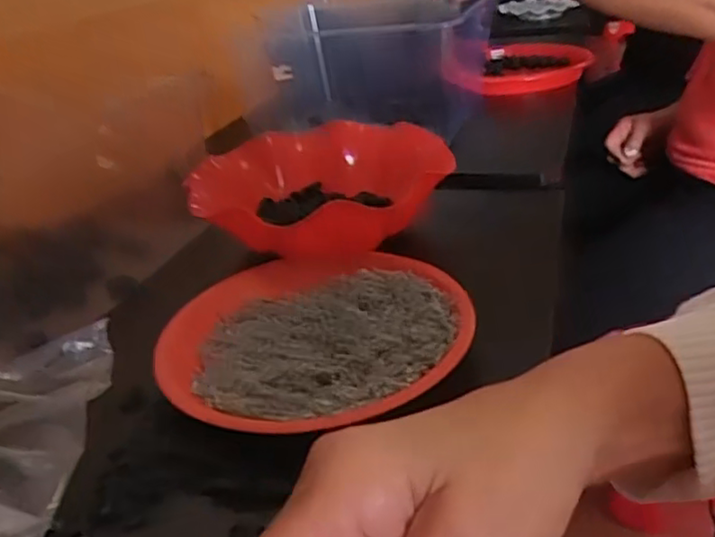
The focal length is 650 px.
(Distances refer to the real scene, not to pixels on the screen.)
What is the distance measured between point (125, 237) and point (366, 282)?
0.976 ft

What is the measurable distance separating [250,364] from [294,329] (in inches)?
1.72

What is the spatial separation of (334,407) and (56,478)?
5.83 inches

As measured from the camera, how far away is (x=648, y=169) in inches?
44.61

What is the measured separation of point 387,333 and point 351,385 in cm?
4.3

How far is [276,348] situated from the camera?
41.6 centimetres

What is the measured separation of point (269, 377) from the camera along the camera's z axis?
0.386 metres

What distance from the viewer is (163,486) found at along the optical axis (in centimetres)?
34.7

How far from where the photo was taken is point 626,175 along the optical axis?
1155mm

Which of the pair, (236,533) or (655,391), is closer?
(655,391)

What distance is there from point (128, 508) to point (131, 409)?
85 mm

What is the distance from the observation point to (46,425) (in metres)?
0.374

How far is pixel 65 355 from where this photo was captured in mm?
418

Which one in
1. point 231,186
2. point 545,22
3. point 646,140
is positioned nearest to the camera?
point 231,186

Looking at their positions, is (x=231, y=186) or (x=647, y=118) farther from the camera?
(x=647, y=118)

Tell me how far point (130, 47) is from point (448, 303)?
99.1 centimetres

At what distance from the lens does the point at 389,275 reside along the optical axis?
1.474 feet

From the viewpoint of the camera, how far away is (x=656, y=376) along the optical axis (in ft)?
0.744

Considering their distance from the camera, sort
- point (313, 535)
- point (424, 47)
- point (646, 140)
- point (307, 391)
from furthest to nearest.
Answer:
1. point (646, 140)
2. point (424, 47)
3. point (307, 391)
4. point (313, 535)

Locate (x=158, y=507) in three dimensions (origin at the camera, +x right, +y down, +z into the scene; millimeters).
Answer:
(-101, 122, 334)

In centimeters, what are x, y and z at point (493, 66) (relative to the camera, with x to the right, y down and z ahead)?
(25.0, -37.0, 119.6)

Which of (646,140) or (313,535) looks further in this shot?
(646,140)

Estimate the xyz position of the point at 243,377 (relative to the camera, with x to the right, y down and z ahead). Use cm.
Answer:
(-6.7, 6.4, 38.5)
